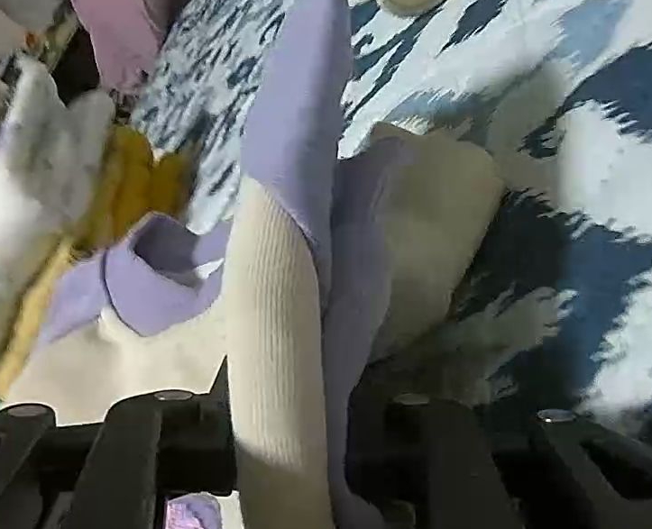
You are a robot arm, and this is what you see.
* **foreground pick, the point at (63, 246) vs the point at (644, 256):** the point at (644, 256)
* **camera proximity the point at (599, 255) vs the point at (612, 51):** the point at (599, 255)
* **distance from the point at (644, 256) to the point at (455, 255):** 45 millimetres
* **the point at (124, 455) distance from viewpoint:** 78 millimetres
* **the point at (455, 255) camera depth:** 159 millimetres
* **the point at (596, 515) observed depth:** 65 millimetres
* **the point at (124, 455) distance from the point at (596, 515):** 55 millimetres
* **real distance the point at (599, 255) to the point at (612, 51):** 63 millimetres
